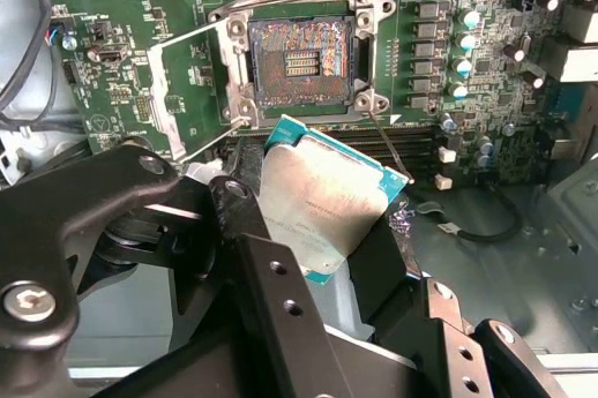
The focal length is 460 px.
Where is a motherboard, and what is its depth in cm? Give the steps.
Pixel: (192, 46)
Opposite edges: (64, 65), (555, 65)
Span in pixels = 555 - 64 = 491 px
Physical span ≈ 28.2 cm
Distance = focal length * physical span / span in pixels = 460 * 28.2 / 491 = 26.4 cm
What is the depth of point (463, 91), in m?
0.268
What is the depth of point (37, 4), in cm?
26.0
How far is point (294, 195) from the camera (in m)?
0.140
